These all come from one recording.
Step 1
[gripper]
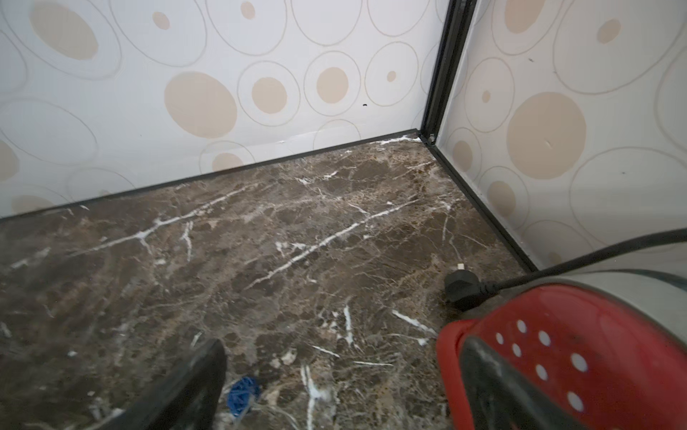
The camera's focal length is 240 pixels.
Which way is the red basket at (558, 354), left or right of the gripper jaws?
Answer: Right
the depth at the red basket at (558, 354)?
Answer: ~11.3cm
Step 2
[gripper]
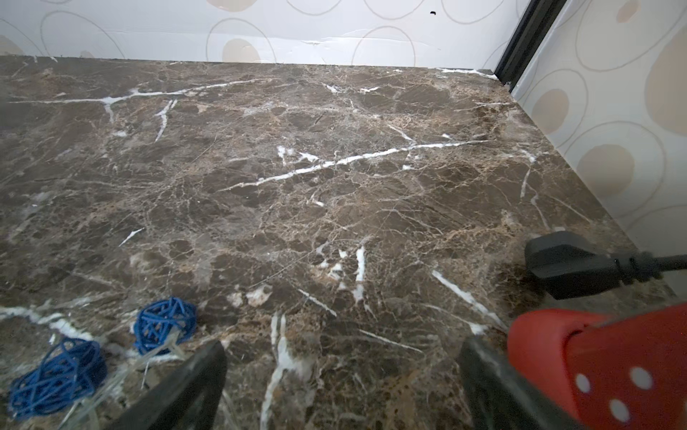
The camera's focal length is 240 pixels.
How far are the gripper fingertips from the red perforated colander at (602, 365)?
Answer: ~10.4cm
